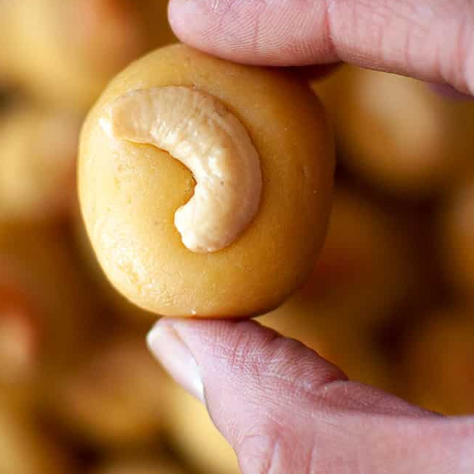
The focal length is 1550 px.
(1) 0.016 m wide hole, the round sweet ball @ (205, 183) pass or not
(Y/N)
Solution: N.
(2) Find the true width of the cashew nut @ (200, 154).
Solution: 0.014 m.
